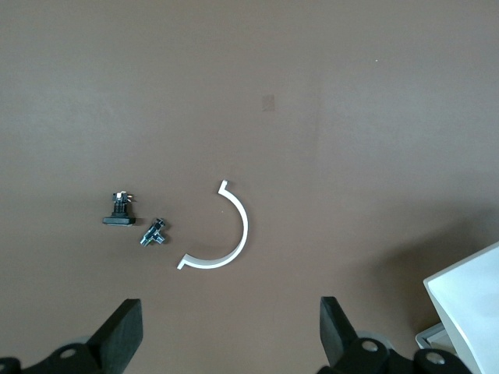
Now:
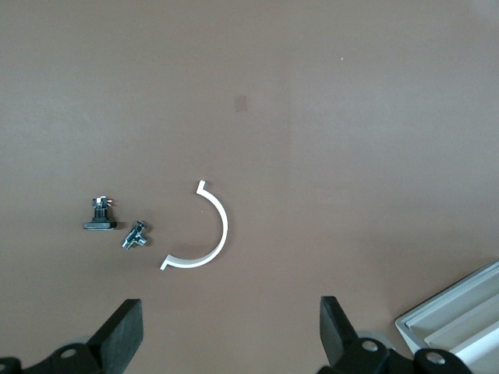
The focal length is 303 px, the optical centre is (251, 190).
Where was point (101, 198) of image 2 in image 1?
[122, 193]
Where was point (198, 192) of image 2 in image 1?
[220, 192]
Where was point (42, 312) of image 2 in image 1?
[58, 303]
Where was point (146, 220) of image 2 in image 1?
[166, 217]
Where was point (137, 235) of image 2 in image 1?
[156, 233]
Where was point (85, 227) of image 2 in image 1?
[104, 221]
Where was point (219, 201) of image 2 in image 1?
[240, 202]
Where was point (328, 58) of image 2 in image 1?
[362, 60]
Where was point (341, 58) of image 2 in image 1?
[376, 60]
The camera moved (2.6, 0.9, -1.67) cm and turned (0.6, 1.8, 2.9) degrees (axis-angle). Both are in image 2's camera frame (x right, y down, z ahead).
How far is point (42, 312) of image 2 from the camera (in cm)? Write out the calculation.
In image 1: (58, 303)
Lens distortion: small
Without the rotation = (58, 303) rotated by (-0.6, -1.8, -2.9) degrees = (50, 319)
Parallax in x = 50 - 42 = 8 px, too small to triangulate
Depth: about 61.4 cm
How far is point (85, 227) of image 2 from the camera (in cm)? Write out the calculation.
In image 1: (104, 221)
Lens distortion: small
Without the rotation = (104, 221) rotated by (-0.6, -1.8, -2.9) degrees = (94, 233)
Parallax in x = 94 - 85 = 9 px, too small to triangulate
Depth: about 57.2 cm
